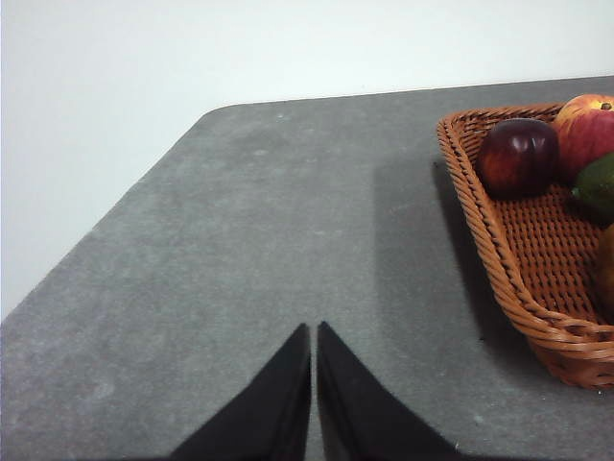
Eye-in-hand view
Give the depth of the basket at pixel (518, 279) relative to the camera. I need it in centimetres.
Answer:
21.4 cm
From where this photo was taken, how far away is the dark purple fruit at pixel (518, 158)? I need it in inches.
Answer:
13.3 in
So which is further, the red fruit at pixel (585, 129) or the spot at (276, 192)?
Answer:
The spot at (276, 192)
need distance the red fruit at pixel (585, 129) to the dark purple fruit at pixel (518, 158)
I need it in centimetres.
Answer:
5.6 cm
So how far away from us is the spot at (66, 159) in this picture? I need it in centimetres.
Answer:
80.1 cm
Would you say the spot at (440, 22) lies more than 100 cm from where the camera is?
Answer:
Nope
